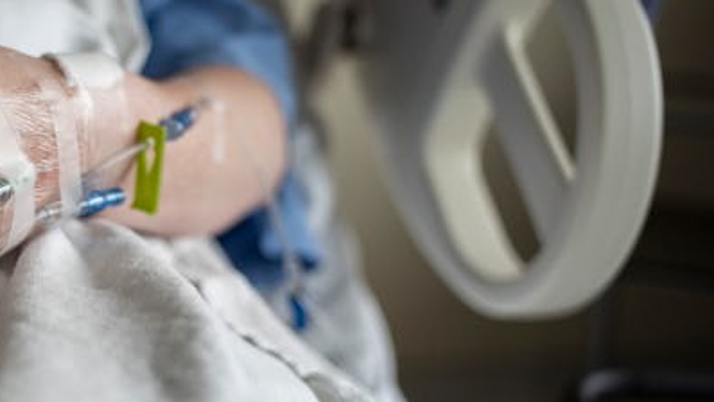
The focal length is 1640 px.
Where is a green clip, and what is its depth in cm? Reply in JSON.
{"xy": [149, 167], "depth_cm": 66.4}
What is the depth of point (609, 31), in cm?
63.0
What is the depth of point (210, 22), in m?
0.83
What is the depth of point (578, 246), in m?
0.65
